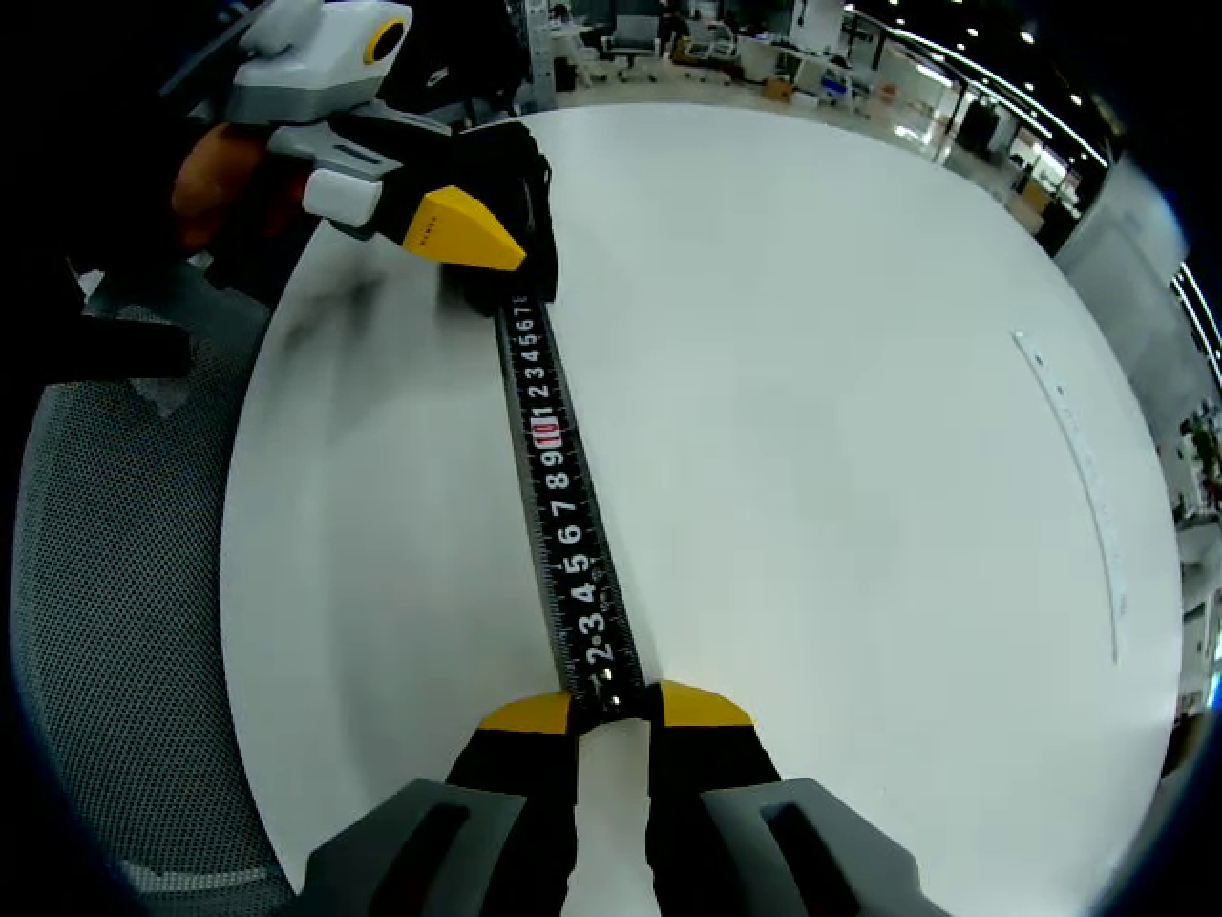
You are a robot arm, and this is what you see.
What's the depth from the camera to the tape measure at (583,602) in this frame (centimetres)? Roughly 12 centimetres from the viewpoint.
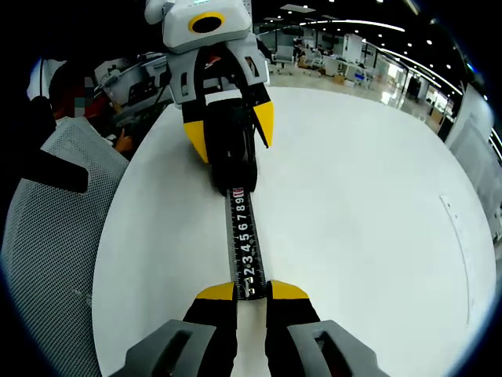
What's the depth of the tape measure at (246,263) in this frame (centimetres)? Roughly 13 centimetres from the viewpoint.
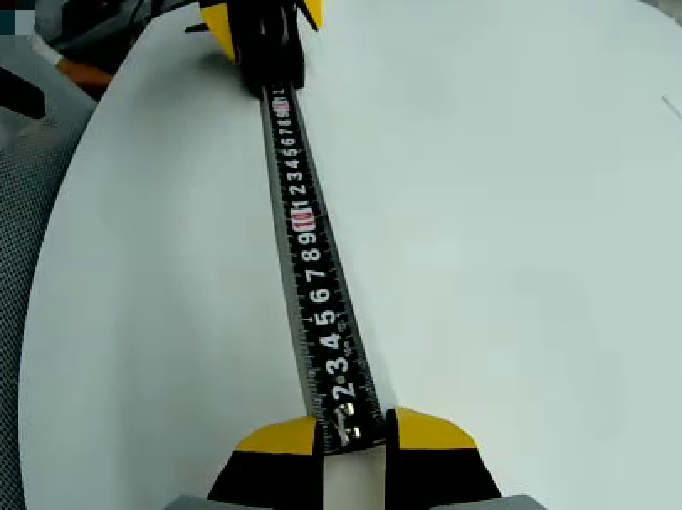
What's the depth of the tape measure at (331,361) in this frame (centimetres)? Roughly 13 centimetres from the viewpoint.
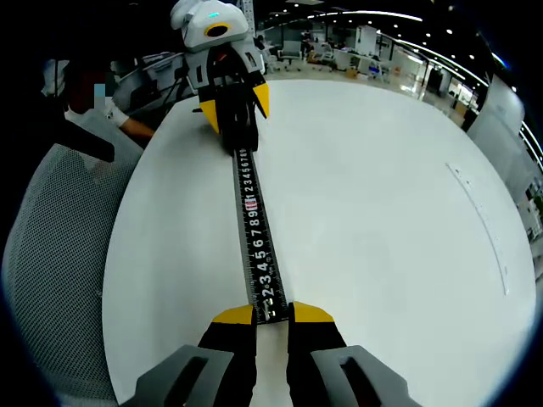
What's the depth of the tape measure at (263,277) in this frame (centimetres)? Roughly 13 centimetres from the viewpoint.
